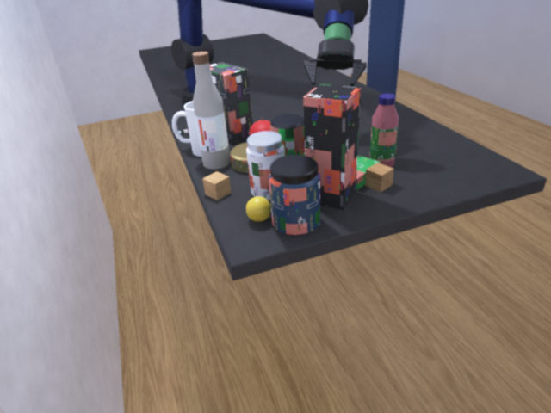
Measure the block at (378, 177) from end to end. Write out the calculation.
Actual size ≈ 5.1 cm
Edges: (378, 190), (380, 163)
Apparent size = √((380 − 378)² + (190 − 163)²) = 27 px
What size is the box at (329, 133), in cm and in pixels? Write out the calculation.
Actual size ≈ 20.4 cm
Edges: (326, 206), (332, 85)
Apparent size = √((332 − 326)² + (206 − 85)²) = 121 px
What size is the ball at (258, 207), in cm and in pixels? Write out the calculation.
Actual size ≈ 4.2 cm
Edges: (258, 196), (258, 221)
Apparent size = 221 − 196 = 25 px
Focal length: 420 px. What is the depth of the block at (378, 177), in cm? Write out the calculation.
Depth = focal length × actual size / apparent size = 420 × 5.1 / 27 = 79.3 cm
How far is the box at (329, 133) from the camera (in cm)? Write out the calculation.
Depth = focal length × actual size / apparent size = 420 × 20.4 / 121 = 70.8 cm
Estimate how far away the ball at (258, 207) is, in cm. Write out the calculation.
Depth = focal length × actual size / apparent size = 420 × 4.2 / 25 = 70.6 cm
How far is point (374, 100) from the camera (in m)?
1.197
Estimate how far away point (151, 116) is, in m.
3.861
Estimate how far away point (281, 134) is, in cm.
77.0
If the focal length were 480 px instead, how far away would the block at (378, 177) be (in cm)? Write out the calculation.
Depth = focal length × actual size / apparent size = 480 × 5.1 / 27 = 90.7 cm
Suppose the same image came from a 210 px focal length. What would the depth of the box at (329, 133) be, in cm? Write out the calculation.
Depth = focal length × actual size / apparent size = 210 × 20.4 / 121 = 35.4 cm
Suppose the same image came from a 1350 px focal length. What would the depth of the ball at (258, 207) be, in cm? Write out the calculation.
Depth = focal length × actual size / apparent size = 1350 × 4.2 / 25 = 226.8 cm
